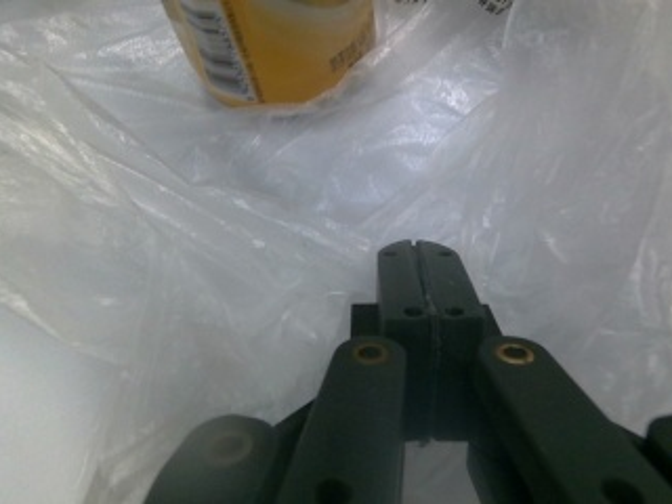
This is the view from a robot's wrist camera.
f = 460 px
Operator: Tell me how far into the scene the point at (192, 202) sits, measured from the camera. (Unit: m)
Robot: Roughly 0.14 m
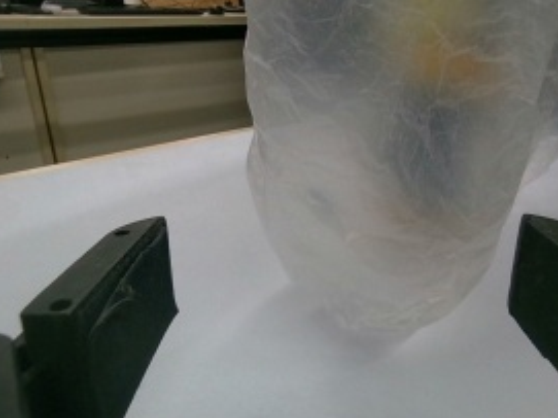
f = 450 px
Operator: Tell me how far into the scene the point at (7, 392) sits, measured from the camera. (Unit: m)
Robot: Roughly 0.05 m
